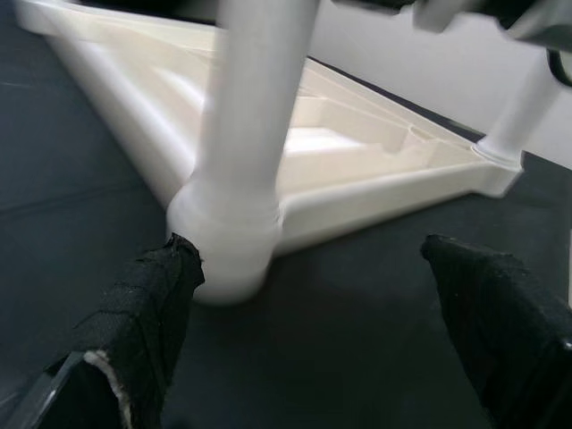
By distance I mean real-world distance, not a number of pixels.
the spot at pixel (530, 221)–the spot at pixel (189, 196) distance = 13 in
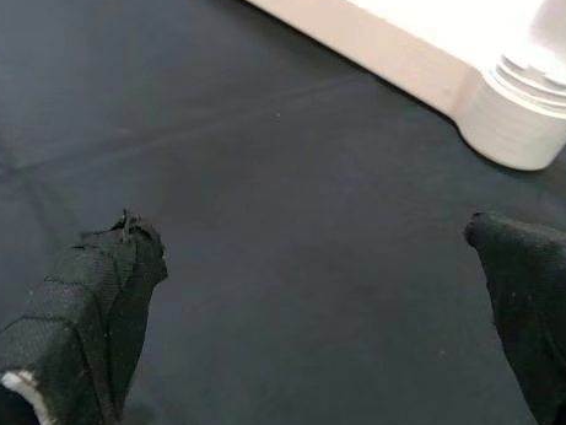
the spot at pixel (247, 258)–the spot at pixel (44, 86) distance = 5 in
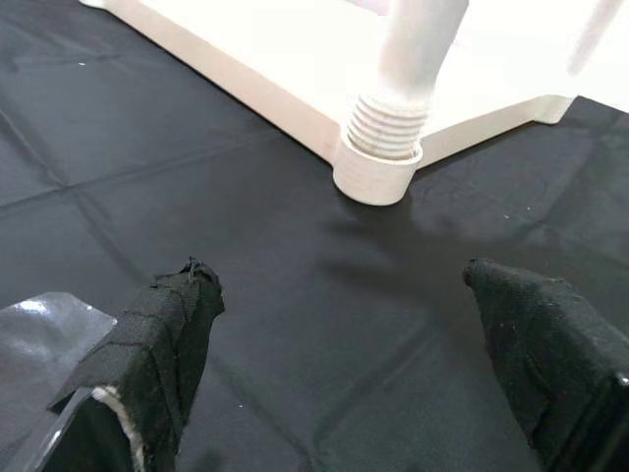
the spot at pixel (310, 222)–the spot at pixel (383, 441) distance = 5 in
